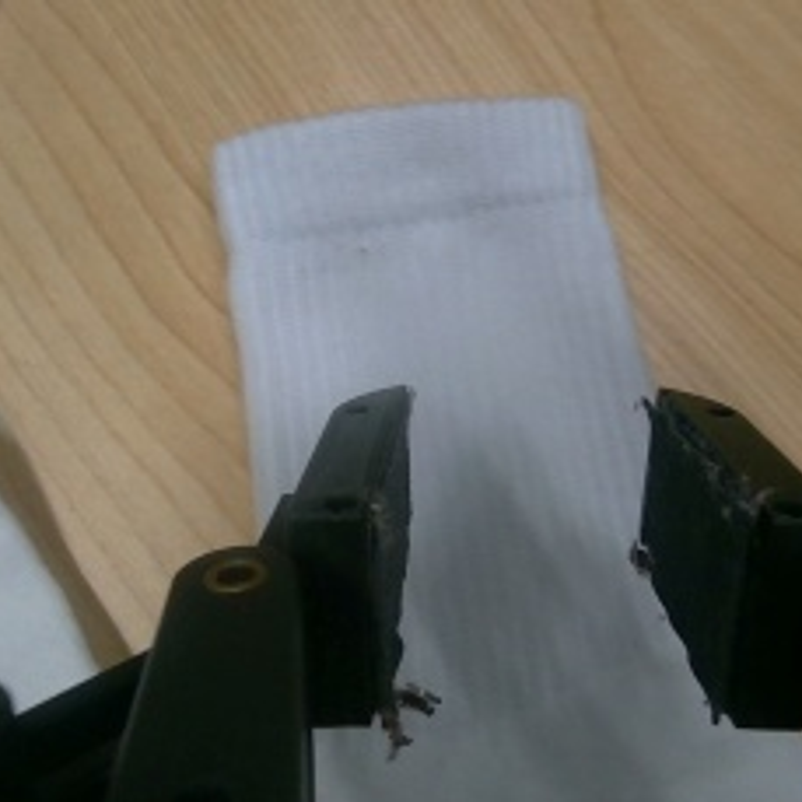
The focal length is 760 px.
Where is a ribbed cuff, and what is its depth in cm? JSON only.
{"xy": [358, 169], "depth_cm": 14.6}
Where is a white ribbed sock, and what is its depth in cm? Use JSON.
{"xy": [422, 250], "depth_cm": 14.2}
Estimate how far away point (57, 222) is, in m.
0.139
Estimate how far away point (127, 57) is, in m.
0.151
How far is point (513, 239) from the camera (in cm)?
14.4
